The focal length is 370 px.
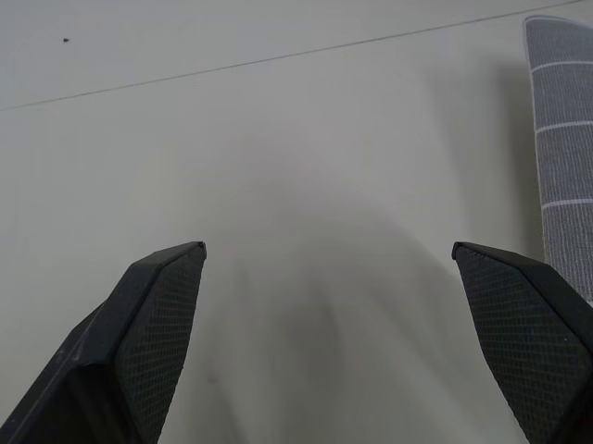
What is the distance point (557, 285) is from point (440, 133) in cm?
13.5

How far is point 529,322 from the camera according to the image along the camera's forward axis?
6.9 centimetres

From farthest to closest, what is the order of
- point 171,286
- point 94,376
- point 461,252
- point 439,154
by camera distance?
1. point 439,154
2. point 461,252
3. point 171,286
4. point 94,376

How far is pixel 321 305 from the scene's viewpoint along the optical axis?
13.4 centimetres

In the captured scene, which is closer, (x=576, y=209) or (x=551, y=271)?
(x=551, y=271)

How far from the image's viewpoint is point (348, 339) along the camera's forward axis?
0.128m

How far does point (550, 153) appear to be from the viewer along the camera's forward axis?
0.469ft

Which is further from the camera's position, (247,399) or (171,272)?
(247,399)

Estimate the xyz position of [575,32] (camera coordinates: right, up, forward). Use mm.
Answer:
(137, 94, 178)

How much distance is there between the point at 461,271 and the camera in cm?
10.1

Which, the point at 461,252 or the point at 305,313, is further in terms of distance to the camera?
the point at 305,313

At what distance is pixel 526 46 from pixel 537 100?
0.039 meters

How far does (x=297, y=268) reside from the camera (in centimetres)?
14.2

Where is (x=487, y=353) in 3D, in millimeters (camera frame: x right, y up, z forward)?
(45, -31, 86)

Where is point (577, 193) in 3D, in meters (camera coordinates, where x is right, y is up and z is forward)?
(0.099, 0.011, 0.128)

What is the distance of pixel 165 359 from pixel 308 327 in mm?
65

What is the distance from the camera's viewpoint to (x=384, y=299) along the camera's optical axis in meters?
0.135

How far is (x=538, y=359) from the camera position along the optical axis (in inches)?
2.61

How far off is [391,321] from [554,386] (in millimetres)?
70

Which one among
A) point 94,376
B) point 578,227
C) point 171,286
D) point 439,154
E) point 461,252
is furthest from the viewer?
point 439,154

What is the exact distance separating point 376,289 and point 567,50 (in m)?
0.149

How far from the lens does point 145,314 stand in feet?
0.213

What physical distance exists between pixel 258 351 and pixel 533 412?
0.262 ft
